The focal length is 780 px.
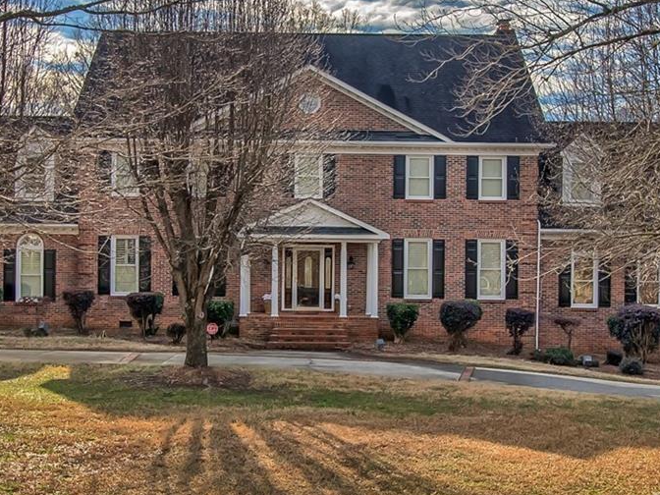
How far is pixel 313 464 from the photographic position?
25.6 ft

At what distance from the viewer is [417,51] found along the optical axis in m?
26.1

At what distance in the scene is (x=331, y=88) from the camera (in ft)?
78.2

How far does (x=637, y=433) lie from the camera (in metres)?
10.4

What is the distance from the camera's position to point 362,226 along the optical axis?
75.8ft

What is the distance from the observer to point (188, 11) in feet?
39.8

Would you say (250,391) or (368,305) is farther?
(368,305)

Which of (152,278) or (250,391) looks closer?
(250,391)

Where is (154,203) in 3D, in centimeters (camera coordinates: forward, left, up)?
(1413, 320, 80)

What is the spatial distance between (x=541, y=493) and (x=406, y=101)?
1943cm

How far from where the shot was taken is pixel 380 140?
77.8 ft

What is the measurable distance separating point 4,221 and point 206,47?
26.8ft

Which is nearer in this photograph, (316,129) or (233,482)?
(233,482)

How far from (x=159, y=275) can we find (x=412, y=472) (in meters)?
17.1

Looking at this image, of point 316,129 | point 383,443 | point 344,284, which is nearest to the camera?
point 383,443

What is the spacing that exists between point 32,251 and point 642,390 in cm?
1712

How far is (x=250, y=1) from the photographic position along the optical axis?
41.2 ft

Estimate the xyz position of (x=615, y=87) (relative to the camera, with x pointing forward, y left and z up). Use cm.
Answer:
(1251, -454, 254)

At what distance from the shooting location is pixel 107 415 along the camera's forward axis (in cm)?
1018

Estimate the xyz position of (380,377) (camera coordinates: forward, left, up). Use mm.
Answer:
(15096, -973, -2512)

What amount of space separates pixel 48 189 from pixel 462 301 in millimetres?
15514

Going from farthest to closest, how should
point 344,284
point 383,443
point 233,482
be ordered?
point 344,284
point 383,443
point 233,482

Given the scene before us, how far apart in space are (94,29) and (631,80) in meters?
9.23
